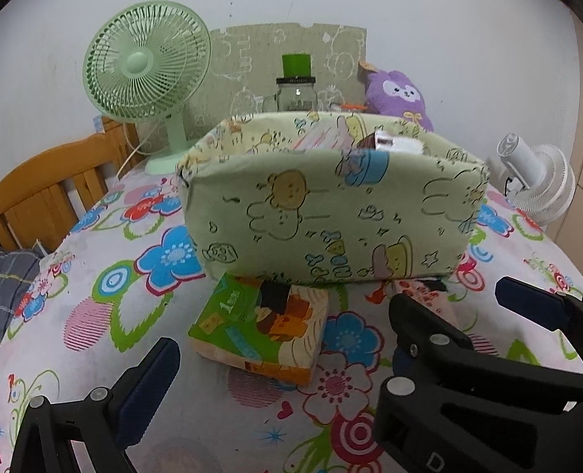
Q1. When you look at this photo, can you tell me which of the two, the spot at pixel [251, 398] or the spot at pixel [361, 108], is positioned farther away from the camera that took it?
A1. The spot at pixel [361, 108]

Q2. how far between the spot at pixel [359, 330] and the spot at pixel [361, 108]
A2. ~448 mm

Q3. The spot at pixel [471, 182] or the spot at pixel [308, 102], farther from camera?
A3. The spot at pixel [308, 102]

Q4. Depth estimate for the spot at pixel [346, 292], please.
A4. ~175 mm

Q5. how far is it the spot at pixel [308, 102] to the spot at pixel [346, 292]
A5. ~376 mm

